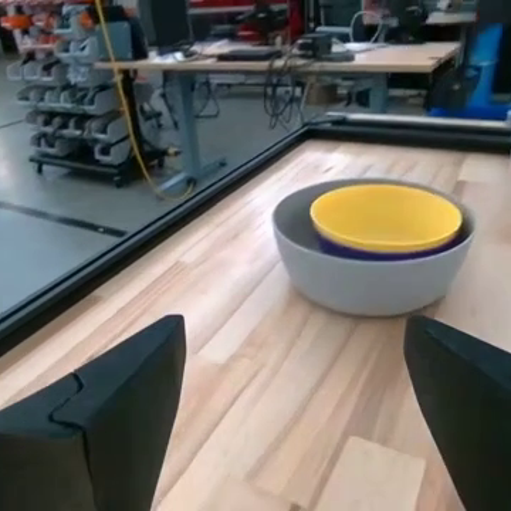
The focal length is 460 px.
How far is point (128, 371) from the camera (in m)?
0.08
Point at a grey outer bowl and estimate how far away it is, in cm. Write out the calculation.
Position in the image: (364, 288)
Opposite edges: (278, 247), (469, 247)
Size in pixels = 469 - 278 = 191 px
Actual size: about 13.8 cm
Depth = focal length * actual size / size in pixels = 460 * 13.8 / 191 = 33.2 cm
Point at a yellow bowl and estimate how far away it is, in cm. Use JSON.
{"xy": [383, 219], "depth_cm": 39.8}
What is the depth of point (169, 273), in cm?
43.3
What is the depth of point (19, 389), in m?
0.31
